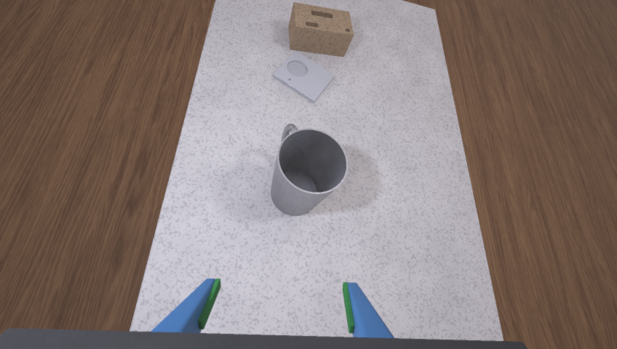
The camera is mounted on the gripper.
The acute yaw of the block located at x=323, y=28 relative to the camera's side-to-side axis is 5°.
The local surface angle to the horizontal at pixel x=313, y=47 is 90°.
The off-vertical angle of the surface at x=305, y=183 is 90°.
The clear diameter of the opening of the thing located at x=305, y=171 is 9 cm.
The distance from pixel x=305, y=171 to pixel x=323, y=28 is 29 cm.
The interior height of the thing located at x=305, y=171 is 12 cm.
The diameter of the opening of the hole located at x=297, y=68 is 4 cm.
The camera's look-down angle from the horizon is 62°.
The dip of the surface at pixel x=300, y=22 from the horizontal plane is 1°.
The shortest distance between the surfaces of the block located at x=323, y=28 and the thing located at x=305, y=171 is 24 cm.
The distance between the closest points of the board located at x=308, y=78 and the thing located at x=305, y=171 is 14 cm.
